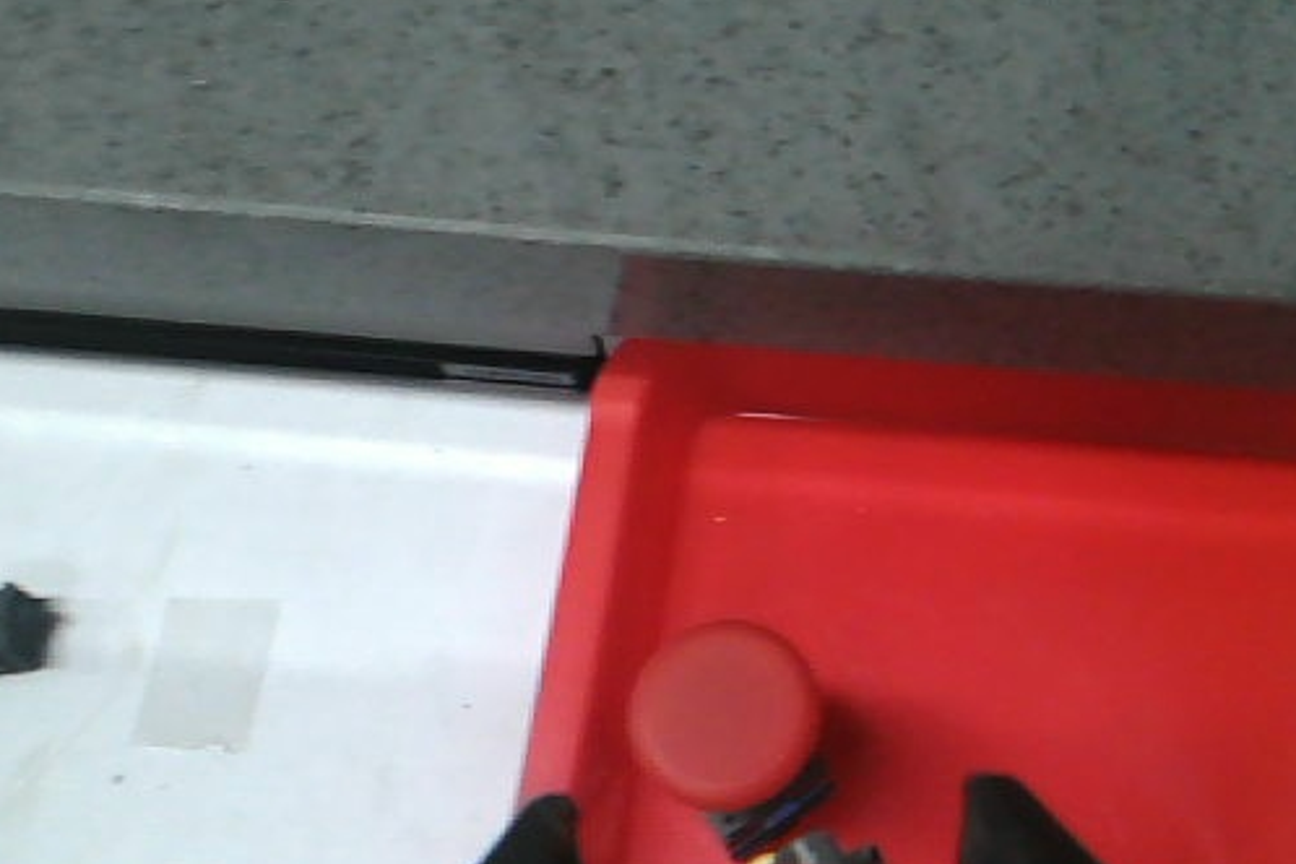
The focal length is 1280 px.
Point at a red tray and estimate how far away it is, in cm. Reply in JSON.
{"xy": [1273, 633], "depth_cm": 32.8}
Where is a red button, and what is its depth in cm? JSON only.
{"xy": [724, 703], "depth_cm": 25.2}
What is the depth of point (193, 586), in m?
0.348
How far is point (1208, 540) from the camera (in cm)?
33.8
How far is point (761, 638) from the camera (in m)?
0.255
